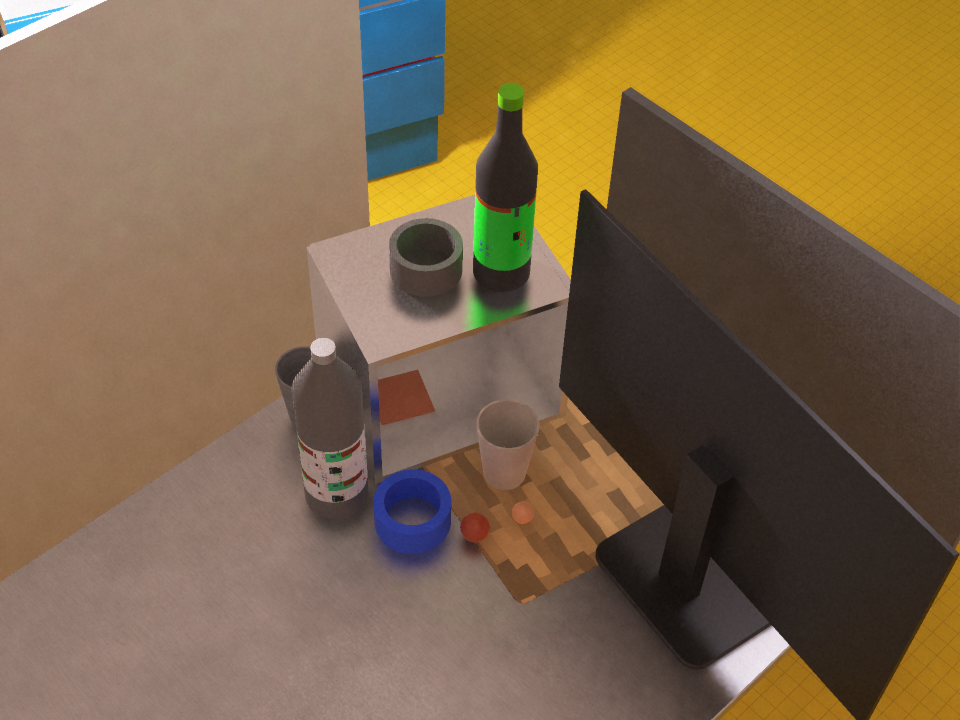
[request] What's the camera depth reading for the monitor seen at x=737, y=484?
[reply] 1.62 m.
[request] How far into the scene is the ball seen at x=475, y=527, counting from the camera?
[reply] 1.85 m.
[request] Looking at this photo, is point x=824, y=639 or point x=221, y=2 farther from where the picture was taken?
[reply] Point x=221, y=2.
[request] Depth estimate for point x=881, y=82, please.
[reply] 3.48 m.
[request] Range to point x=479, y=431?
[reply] 1.85 m.
